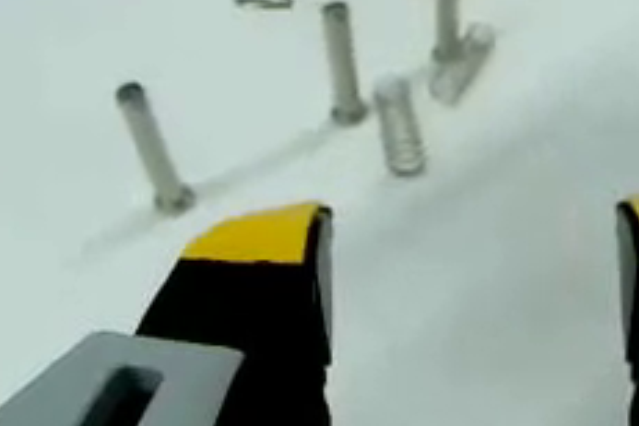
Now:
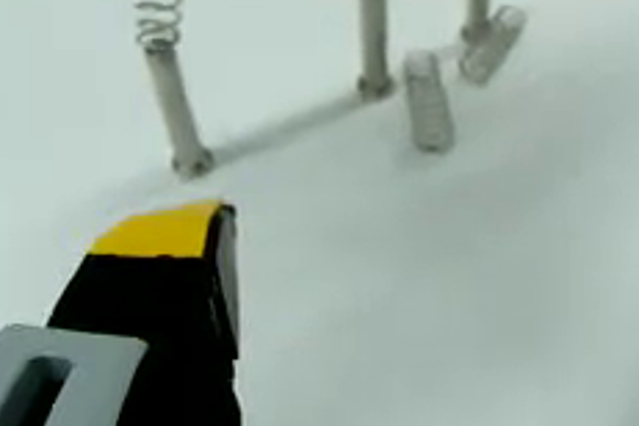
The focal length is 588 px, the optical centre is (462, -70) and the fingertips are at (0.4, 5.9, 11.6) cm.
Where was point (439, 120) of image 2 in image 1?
[411, 145]
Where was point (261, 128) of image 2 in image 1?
[239, 162]
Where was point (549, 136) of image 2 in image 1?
[523, 152]
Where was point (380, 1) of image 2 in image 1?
[346, 32]
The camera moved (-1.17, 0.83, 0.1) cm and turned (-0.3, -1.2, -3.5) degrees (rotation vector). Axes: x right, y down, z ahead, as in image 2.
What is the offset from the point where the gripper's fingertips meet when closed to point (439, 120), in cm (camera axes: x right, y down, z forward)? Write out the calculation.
In image 1: (411, 145)
Lens distortion: too large to triangulate
Estimated depth ≈ 22.9 cm
Right of the camera ≈ -0.9 cm
Down from the camera ≈ 7.7 cm
Offset = (right, down, depth) − fingertips = (-0.9, 7.7, 22.9) − (0.4, 5.9, 11.6) = (-1.3, 1.8, 11.3) cm
If I closed now, would that point be between the fingertips? no
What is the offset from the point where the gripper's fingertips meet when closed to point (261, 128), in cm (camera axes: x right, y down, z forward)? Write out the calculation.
In image 1: (239, 162)
Lens distortion: too large to triangulate
Estimated depth ≈ 22.5 cm
Right of the camera ≈ -8.4 cm
Down from the camera ≈ 8.2 cm
Offset = (right, down, depth) − fingertips = (-8.4, 8.2, 22.5) − (0.4, 5.9, 11.6) = (-8.8, 2.3, 10.9) cm
If I closed now, would that point be between the fingertips? no
